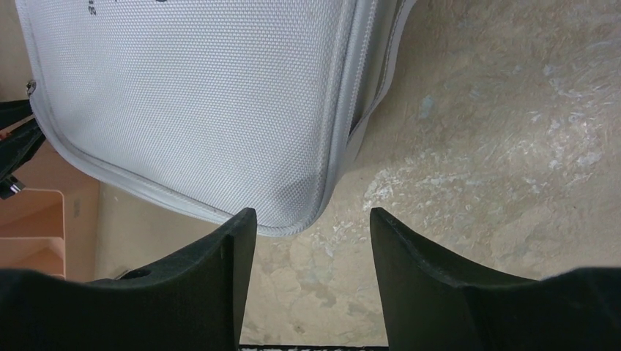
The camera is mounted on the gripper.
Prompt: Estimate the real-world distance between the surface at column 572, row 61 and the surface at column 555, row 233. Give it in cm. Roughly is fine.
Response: around 11 cm

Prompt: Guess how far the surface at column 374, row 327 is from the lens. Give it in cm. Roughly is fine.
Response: around 30 cm

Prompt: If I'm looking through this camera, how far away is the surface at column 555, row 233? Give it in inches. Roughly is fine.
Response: around 8 in

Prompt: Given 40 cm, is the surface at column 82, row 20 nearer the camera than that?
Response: yes

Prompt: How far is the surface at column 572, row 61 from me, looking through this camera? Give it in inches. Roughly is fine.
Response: around 7 in

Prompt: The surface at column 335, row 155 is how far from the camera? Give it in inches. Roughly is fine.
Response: around 6 in

